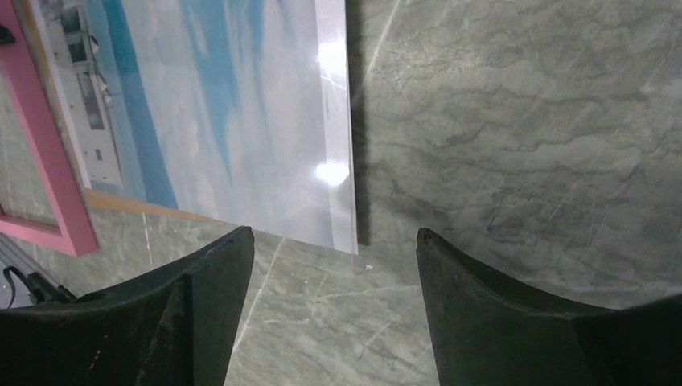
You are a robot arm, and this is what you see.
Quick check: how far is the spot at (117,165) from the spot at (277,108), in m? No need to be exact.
0.18

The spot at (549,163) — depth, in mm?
121

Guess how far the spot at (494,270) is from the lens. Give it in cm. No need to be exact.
10

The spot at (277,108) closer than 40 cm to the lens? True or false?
True.

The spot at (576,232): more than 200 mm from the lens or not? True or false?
False.

